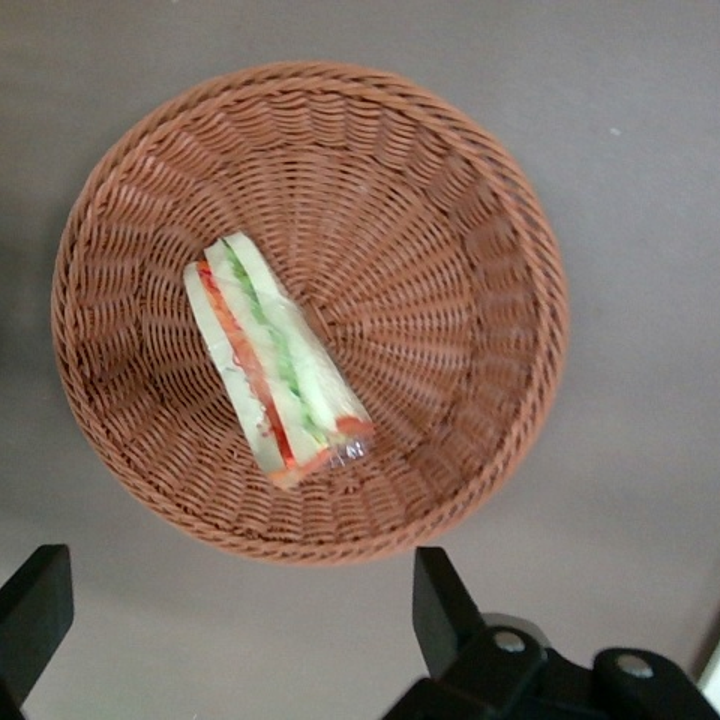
Operator: In the photo, is the sandwich right or left of the basket at pixel [465, 239]? Answer in JSON.
Robot: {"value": "left"}
Operator: Is the gripper's fingertip position past the basket at pixel [465, 239] after moving 80 millimetres forward? Answer in JSON.
Robot: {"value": false}
Operator: To get to the sandwich, what vertical direction in the photo does the basket at pixel [465, 239] need to move in? Answer in JSON.
Robot: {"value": "down"}
